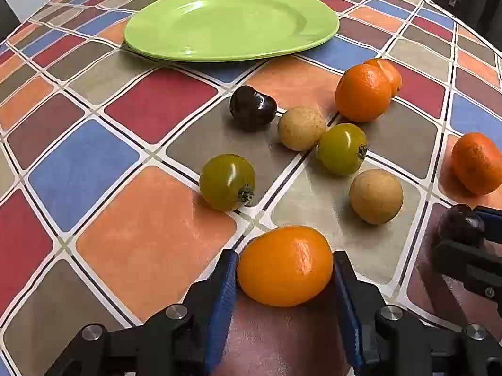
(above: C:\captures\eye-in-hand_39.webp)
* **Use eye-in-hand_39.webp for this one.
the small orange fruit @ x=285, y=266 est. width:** 4 centimetres
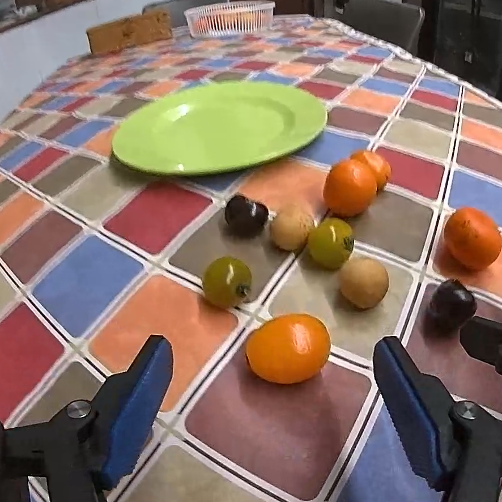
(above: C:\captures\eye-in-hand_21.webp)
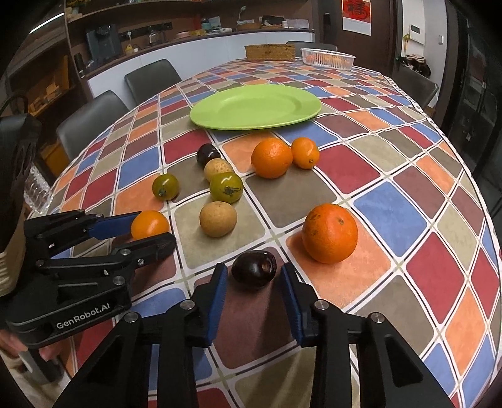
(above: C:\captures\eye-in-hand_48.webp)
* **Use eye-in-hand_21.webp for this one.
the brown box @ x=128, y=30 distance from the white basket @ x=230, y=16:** 30 centimetres
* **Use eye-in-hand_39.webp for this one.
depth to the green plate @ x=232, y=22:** 27 centimetres
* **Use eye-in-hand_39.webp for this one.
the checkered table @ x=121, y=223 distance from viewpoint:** 13 centimetres
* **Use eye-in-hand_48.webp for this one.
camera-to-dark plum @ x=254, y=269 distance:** 11 centimetres
